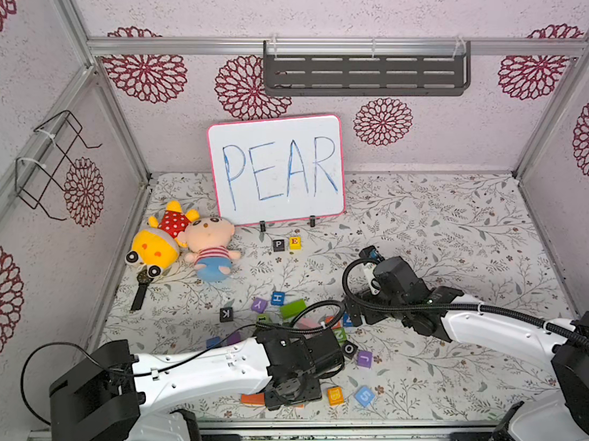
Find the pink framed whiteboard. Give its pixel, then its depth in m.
(279, 169), 1.062 m
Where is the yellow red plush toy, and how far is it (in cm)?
(156, 247), 98.4 cm
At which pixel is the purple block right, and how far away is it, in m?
(366, 359), 0.867 m
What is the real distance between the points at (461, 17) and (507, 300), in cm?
68.0
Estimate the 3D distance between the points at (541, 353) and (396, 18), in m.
0.76
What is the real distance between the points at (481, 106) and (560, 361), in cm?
82.8
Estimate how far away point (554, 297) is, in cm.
97.0
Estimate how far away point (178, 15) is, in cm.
90.3
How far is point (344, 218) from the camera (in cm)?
112.9
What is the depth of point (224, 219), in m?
1.04
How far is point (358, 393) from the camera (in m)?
0.82
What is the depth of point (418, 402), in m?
0.82
